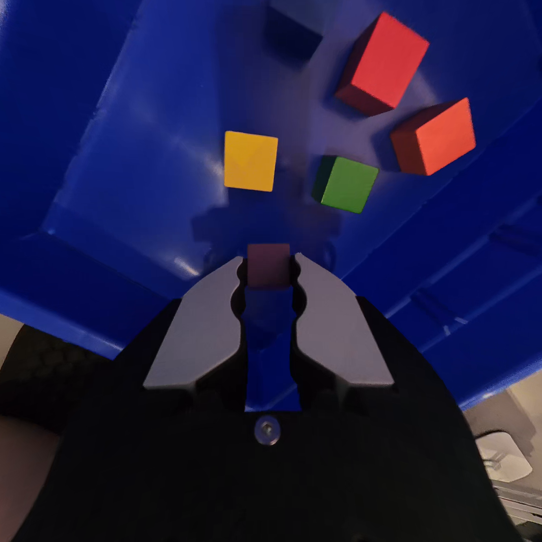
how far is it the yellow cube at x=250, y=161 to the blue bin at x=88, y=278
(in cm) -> 12.8
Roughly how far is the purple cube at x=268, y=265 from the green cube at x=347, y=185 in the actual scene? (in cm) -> 6.1
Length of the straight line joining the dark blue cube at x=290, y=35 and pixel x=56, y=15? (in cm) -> 8.8
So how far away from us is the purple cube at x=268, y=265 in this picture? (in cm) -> 12.8
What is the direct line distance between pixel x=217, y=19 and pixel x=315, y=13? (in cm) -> 4.9
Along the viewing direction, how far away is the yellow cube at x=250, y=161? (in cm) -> 11.2
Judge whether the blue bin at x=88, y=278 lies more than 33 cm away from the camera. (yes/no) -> No
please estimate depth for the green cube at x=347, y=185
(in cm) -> 12.1
